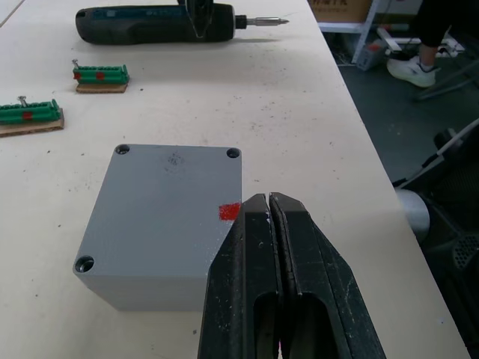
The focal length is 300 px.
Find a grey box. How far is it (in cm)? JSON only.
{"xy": [157, 231], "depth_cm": 13.5}
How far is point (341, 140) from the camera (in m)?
0.259
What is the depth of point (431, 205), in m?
0.334
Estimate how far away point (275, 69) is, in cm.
32.0
